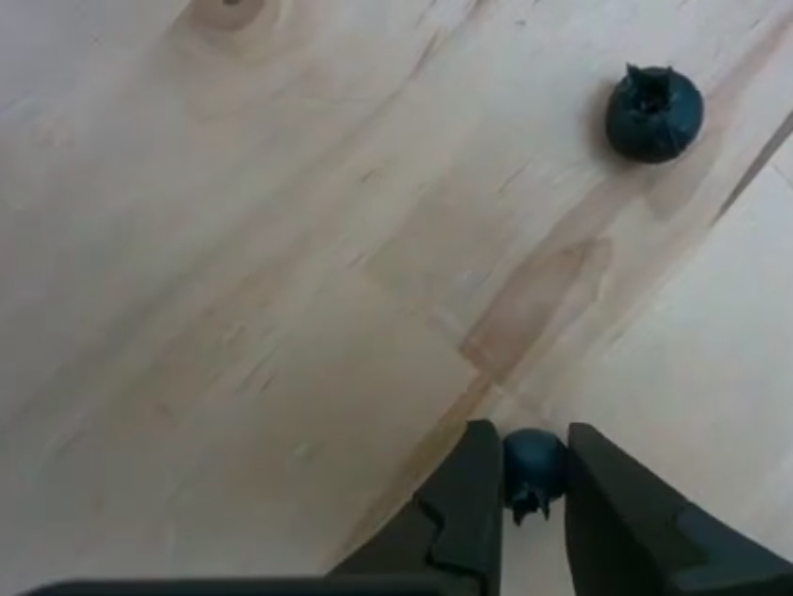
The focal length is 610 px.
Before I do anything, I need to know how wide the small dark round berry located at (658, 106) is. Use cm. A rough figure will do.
2 cm.
